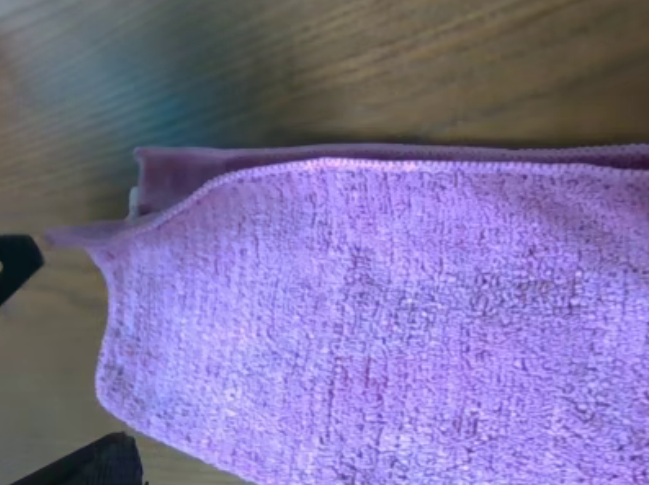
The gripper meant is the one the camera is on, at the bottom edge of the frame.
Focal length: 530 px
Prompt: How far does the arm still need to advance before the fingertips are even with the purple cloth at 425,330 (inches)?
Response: 4.0 in

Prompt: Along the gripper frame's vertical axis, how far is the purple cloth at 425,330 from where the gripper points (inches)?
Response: down: 1.1 in

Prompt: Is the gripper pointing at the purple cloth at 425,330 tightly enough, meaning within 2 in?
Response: yes

